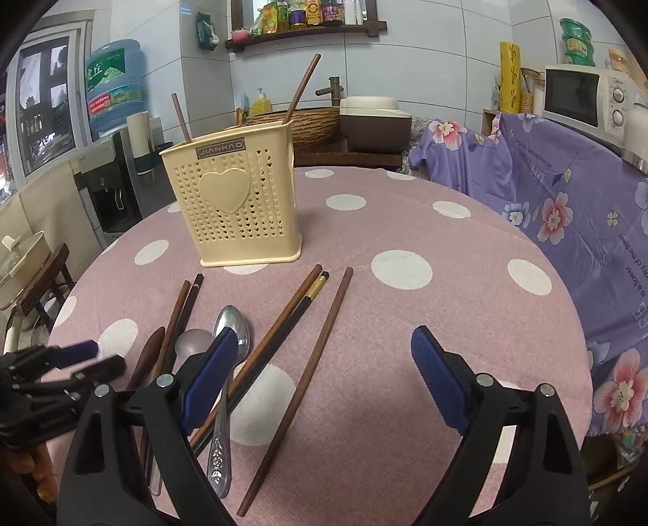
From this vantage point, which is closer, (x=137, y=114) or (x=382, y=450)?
(x=382, y=450)

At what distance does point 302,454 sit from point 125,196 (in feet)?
3.35

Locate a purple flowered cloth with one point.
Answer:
[567, 202]

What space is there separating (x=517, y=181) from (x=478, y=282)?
2.459 ft

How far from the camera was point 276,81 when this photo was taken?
0.98 m

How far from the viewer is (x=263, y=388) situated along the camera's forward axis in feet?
0.55

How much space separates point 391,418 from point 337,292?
0.427 ft

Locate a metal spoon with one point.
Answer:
[241, 336]

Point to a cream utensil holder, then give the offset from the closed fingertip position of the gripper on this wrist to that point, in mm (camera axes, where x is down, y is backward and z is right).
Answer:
(235, 202), offset (-99, -116, -94)

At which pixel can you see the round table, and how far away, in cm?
(405,226), 34.4 cm

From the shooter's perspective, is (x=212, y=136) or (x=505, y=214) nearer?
(x=212, y=136)

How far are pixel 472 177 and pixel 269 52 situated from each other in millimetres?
1085

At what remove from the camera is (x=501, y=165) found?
0.66 meters

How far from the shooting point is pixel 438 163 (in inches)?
26.27

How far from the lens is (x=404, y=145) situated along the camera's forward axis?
70.7 centimetres

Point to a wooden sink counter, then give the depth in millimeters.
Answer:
(344, 153), 741 millimeters

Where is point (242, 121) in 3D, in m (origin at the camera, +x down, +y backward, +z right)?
(-0.699, -1.059, -0.408)

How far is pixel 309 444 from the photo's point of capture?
13.0cm

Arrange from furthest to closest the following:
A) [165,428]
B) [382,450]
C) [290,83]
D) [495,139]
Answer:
[290,83], [495,139], [382,450], [165,428]

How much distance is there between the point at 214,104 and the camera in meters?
0.91

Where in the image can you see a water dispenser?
(118, 134)

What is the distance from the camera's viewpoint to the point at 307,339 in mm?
204

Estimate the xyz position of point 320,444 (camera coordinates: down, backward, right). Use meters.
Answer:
(0.119, -0.130, -0.002)
